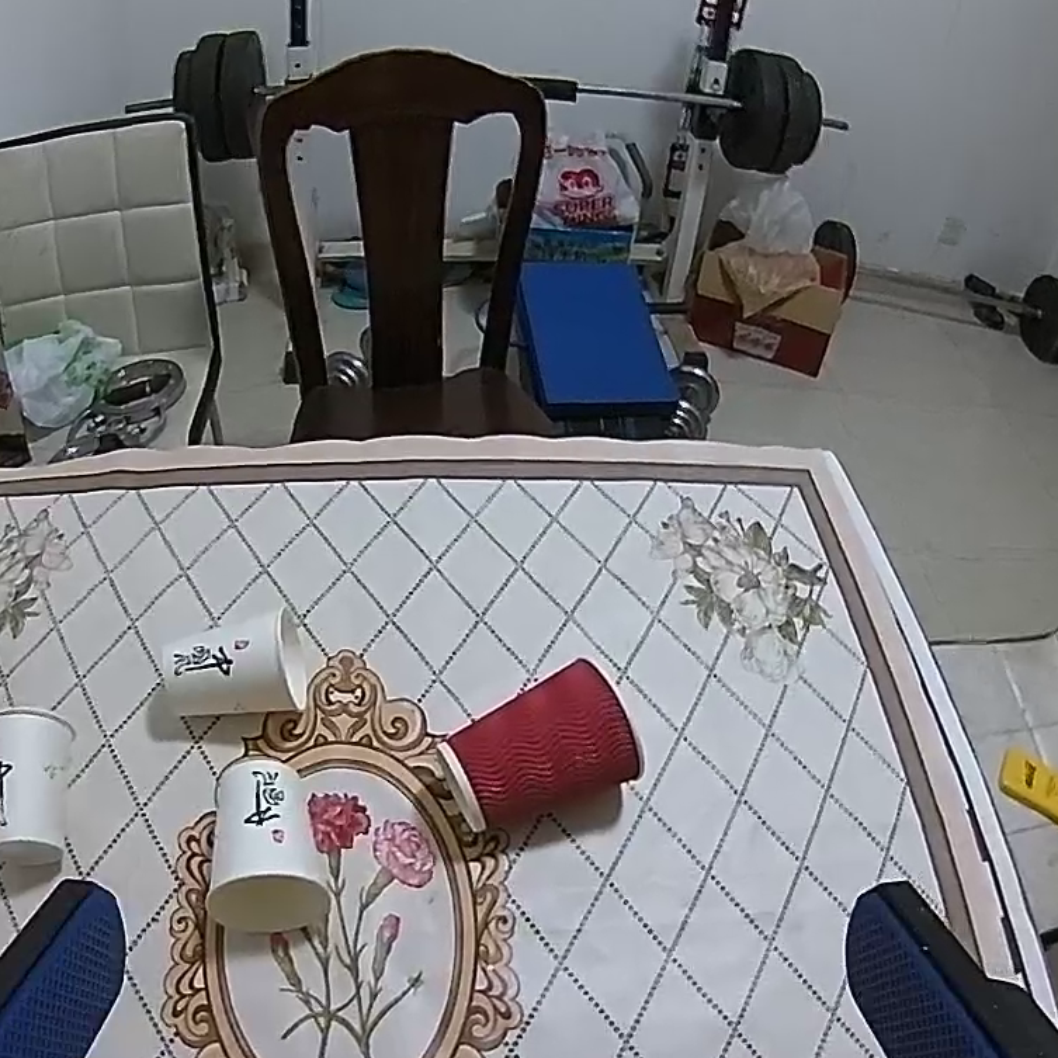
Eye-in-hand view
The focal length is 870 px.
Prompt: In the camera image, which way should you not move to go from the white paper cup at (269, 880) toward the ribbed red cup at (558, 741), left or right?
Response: left

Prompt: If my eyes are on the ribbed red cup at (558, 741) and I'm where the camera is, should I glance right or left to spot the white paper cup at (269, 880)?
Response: left

